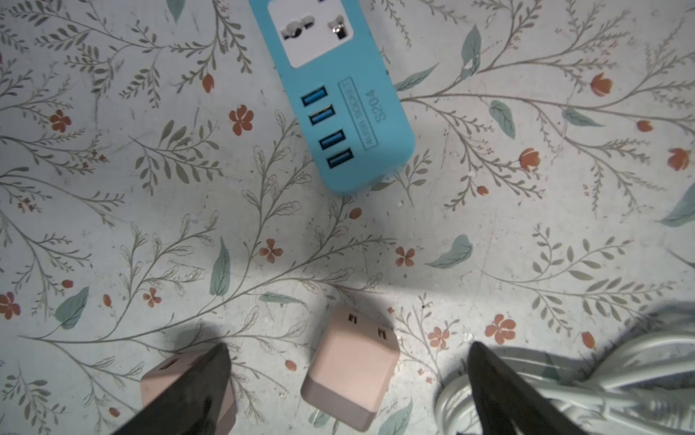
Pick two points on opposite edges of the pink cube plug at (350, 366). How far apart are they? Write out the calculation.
Real size ≈ 4.1 cm
Edge pixels: (315, 351), (388, 384)
Size in the image = sqrt((388 - 315)^2 + (384 - 351)^2) = 80 px
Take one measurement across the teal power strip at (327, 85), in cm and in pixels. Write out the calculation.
Real size ≈ 4.8 cm
Edge pixels: (289, 101), (383, 62)
Size in the image = sqrt((383 - 289)^2 + (101 - 62)^2) = 102 px
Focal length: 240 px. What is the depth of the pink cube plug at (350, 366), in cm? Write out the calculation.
Depth = focal length * real size / size in the image = 240 * 4.1 / 80 = 12.3 cm
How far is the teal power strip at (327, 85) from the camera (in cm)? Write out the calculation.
Depth = focal length * real size / size in the image = 240 * 4.8 / 102 = 11.3 cm
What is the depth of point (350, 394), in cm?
12.7
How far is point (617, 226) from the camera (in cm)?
13.7
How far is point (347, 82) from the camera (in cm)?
11.8
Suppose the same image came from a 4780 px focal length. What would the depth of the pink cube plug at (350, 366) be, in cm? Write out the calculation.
Depth = focal length * real size / size in the image = 4780 * 4.1 / 80 = 245.0 cm
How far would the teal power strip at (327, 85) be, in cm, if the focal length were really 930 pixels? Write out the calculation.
Depth = focal length * real size / size in the image = 930 * 4.8 / 102 = 43.8 cm
